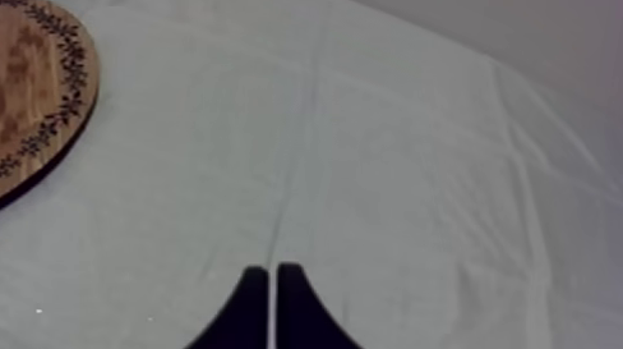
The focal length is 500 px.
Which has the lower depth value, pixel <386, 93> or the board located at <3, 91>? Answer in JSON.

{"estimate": "board located at <3, 91>"}

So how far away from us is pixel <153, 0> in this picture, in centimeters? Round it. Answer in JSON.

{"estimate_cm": 49}

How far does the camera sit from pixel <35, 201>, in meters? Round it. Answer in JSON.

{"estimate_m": 0.29}

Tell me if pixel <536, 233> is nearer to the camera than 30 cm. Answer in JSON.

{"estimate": false}

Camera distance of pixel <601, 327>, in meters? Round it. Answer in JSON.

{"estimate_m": 0.34}

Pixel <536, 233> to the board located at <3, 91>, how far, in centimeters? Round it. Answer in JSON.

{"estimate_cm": 47}

